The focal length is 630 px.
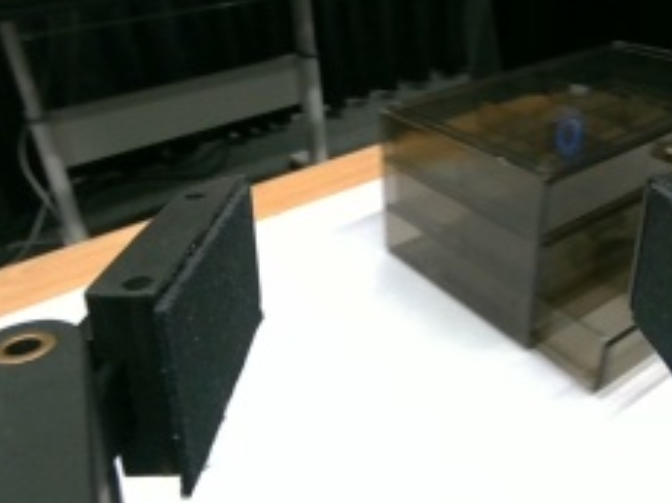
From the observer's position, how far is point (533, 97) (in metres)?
0.423

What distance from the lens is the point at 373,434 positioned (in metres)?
0.297

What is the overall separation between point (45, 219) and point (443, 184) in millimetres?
1673

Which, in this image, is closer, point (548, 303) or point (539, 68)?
point (548, 303)

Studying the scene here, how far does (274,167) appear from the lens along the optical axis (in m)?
2.048

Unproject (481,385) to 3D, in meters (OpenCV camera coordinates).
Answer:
(0.074, 0.068, 0.316)

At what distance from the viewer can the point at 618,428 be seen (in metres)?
0.282

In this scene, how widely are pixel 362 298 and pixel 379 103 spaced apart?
2.188m

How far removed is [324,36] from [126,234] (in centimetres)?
194.3

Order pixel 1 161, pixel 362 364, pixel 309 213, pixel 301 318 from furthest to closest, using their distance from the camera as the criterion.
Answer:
pixel 1 161, pixel 309 213, pixel 301 318, pixel 362 364

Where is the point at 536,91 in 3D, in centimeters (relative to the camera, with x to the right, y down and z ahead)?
(13.9, -11.1, 42.3)

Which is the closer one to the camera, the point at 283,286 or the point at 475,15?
the point at 283,286

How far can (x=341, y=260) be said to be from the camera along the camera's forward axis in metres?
0.429

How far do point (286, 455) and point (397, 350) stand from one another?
86 mm

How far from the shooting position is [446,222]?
1.178 ft

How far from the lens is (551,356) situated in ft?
1.073

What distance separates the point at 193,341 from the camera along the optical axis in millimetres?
84

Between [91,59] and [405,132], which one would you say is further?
[91,59]

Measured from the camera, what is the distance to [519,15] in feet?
4.329

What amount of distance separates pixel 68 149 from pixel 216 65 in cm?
61.7

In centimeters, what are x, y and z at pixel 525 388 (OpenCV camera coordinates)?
(9.6, 6.9, 31.1)

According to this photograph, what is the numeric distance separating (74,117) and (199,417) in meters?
1.719

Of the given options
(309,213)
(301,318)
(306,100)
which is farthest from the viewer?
(306,100)
